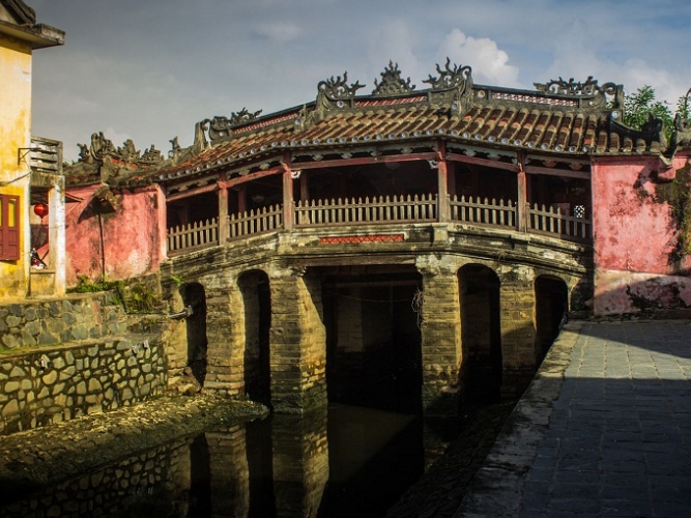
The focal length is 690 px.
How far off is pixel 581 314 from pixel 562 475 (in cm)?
919

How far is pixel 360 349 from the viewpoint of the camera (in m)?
19.1

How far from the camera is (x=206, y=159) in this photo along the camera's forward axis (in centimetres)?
1833

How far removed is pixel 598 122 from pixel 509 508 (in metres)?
12.9

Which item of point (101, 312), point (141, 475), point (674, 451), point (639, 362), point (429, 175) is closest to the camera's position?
point (674, 451)

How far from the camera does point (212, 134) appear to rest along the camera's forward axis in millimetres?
19873

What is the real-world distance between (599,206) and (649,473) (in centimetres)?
949

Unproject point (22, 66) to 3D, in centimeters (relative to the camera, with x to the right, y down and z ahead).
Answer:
(-689, -410, 1451)

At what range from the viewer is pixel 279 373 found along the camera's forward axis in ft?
51.6

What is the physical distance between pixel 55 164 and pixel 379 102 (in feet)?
26.8

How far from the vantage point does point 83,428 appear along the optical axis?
12.4m

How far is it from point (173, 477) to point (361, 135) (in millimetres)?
8297

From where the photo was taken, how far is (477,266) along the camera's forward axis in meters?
16.2

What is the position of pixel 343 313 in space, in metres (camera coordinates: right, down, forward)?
(-0.06, 1.52, 19.25)

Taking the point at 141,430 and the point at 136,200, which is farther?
the point at 136,200

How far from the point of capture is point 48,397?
12.2m

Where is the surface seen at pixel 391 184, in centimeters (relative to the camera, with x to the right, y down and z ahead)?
(122, -199, 1843)

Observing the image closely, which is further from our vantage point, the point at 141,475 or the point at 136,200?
the point at 136,200

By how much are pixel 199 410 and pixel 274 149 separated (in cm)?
612

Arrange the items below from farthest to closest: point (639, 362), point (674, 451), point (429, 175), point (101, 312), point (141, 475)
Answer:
point (429, 175)
point (101, 312)
point (141, 475)
point (639, 362)
point (674, 451)

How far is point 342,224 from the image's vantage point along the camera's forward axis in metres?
15.5

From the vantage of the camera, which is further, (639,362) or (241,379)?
(241,379)

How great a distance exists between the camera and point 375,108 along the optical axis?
17938 mm
